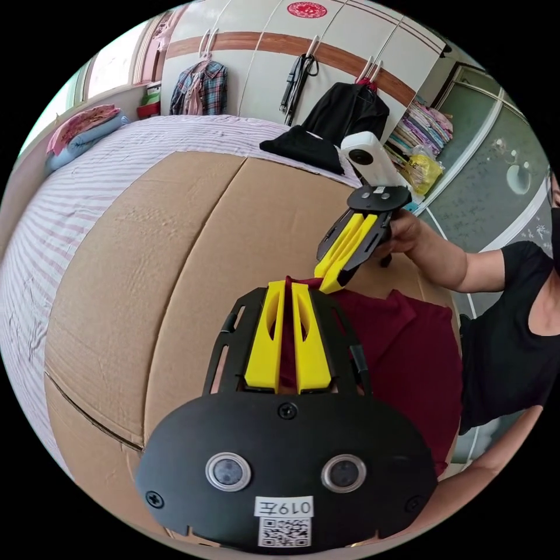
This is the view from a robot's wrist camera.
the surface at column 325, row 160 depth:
0.65 m
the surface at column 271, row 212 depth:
0.39 m
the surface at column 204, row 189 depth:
0.38 m
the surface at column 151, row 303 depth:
0.22 m
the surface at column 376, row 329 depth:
0.29 m
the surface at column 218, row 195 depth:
0.38 m
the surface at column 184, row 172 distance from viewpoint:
0.39 m
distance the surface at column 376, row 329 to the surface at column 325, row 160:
0.78 m
